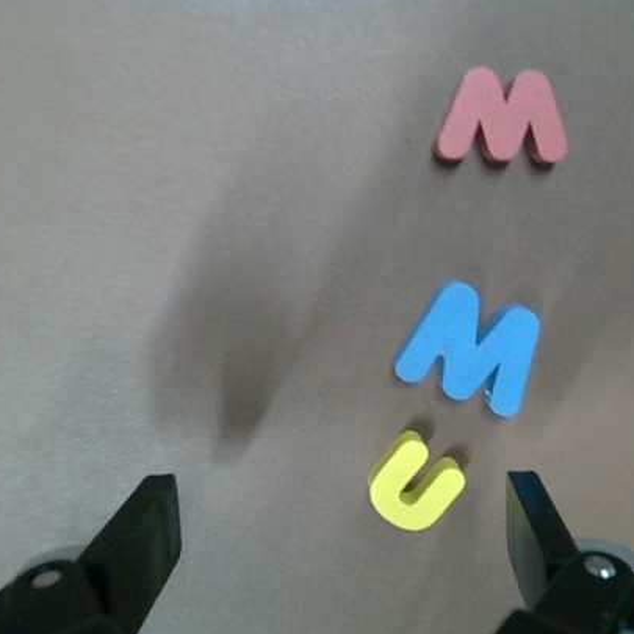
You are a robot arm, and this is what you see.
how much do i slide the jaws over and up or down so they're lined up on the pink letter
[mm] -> 43 millimetres right; 99 millimetres up
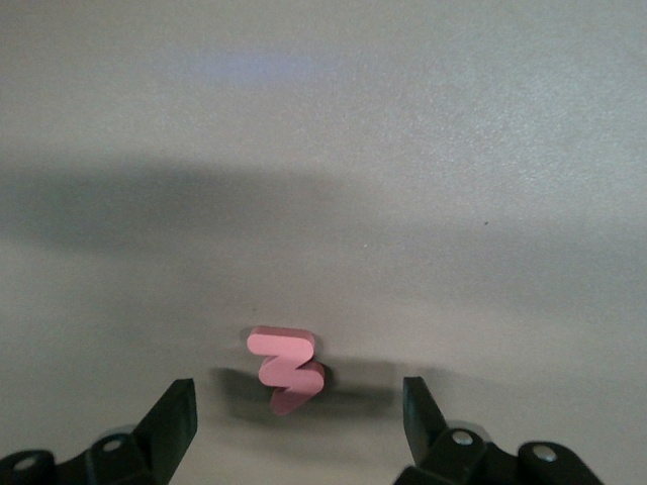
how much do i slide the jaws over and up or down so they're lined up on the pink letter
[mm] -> 4 millimetres left; 21 millimetres up
